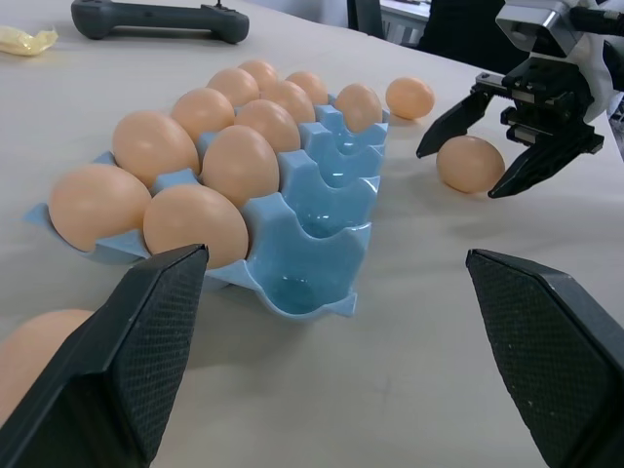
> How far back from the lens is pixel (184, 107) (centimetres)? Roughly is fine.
22 cm
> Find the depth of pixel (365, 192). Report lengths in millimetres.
212 mm
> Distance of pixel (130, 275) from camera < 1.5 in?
no
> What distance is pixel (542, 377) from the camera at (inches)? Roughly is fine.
3 in
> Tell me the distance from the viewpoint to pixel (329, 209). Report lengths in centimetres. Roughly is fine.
22 cm
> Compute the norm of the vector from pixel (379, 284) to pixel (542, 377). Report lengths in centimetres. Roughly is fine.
13 cm
